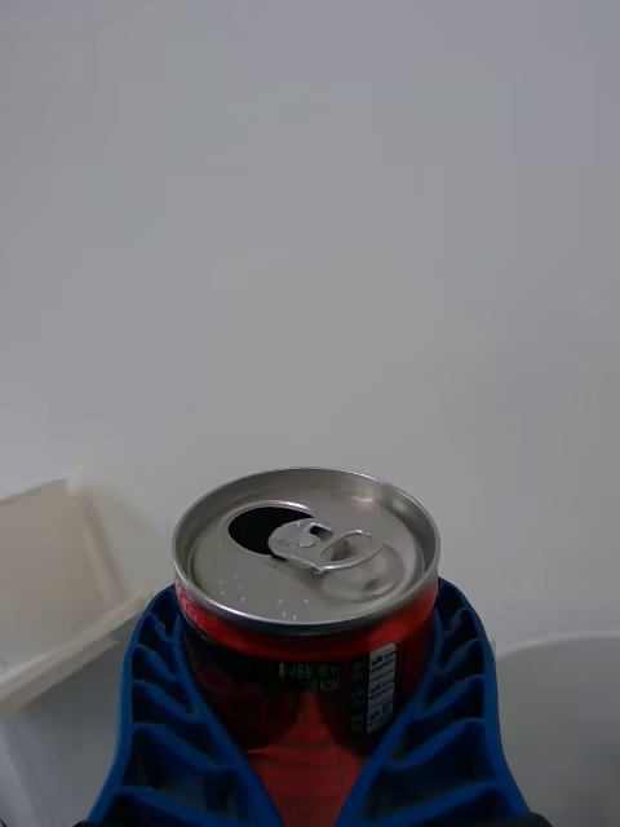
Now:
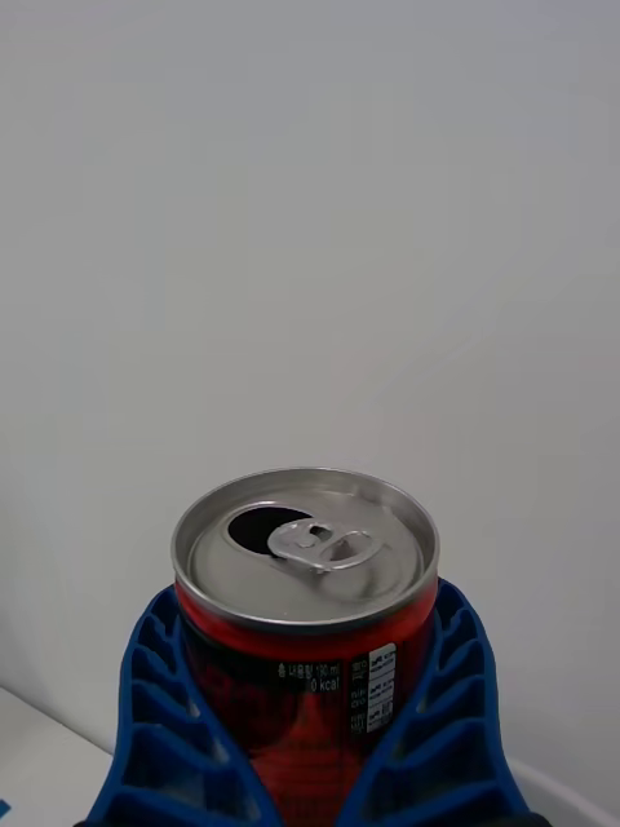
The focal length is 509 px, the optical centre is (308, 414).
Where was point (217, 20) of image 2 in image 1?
[282, 249]
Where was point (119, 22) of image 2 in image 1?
[227, 267]
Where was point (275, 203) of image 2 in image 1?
[345, 335]
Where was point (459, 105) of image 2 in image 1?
[429, 252]
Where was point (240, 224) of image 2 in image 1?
[328, 353]
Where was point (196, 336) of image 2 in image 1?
[321, 428]
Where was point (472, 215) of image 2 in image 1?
[457, 306]
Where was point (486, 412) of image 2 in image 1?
[511, 414]
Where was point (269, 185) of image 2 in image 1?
[338, 326]
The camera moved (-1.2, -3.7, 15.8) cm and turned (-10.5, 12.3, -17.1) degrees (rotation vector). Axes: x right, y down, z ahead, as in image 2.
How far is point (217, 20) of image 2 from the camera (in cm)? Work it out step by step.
In image 1: (282, 249)
Lens distortion: too large to triangulate
Depth ≈ 27.5 cm
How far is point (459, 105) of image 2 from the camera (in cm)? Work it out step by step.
In image 1: (429, 252)
Lens distortion: small
Without the rotation = (429, 252) rotated by (10.5, -12.3, 17.1) degrees = (381, 181)
Disparity in x = 381 − 459 = -78 px
Pixels from centre = 381 − 308 = 73 px
Depth = (focal length × move right − pixels from centre × move ahead) / disparity = (509 × (-1.2) − 73 × 15.8) / (-78) = (-610.8 − 1153.4) / (-78) = -1764.2 / (-78) = 22.6 cm
